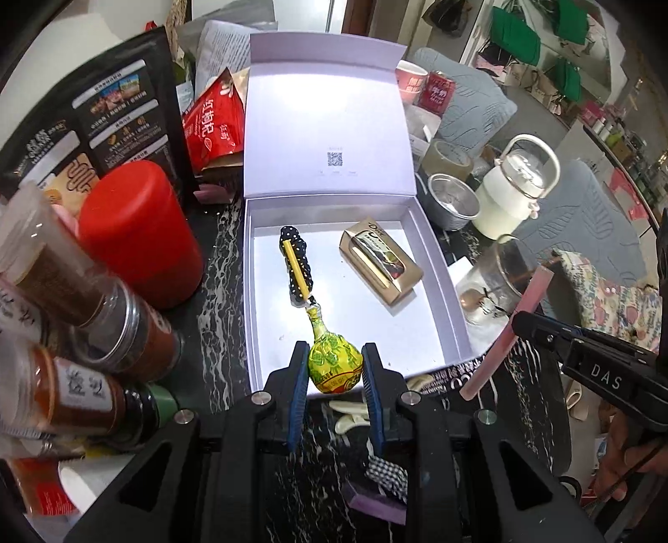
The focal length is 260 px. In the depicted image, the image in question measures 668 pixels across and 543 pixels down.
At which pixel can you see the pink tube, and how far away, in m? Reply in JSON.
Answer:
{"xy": [499, 349], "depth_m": 0.174}

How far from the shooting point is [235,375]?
0.24 meters

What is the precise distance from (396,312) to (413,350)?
0.05 m

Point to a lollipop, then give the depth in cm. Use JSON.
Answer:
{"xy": [334, 366], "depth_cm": 10.4}

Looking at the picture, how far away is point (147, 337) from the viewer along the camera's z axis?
0.18 meters

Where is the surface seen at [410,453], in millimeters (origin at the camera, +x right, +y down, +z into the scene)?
(23, 51, 61)

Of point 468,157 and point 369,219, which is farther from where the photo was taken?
point 468,157

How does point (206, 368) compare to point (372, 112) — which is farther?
point (372, 112)

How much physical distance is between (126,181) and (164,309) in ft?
0.52

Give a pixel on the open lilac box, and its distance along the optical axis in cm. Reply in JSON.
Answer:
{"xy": [439, 288], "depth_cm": 29.0}

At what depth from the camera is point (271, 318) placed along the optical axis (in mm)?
274

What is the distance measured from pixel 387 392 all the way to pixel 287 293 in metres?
0.22

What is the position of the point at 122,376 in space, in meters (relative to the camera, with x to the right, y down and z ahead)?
(-0.181, 0.081, 0.155)

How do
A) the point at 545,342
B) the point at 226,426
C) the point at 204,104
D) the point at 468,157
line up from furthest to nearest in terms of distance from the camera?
the point at 468,157, the point at 204,104, the point at 545,342, the point at 226,426

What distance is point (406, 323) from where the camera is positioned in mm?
295

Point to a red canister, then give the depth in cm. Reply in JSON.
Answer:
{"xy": [138, 234], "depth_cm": 15.8}

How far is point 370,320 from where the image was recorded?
29.0 cm

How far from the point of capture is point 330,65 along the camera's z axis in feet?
0.90

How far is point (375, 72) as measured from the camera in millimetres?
289

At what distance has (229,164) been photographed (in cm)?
28.4

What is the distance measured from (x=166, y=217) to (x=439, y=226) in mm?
361
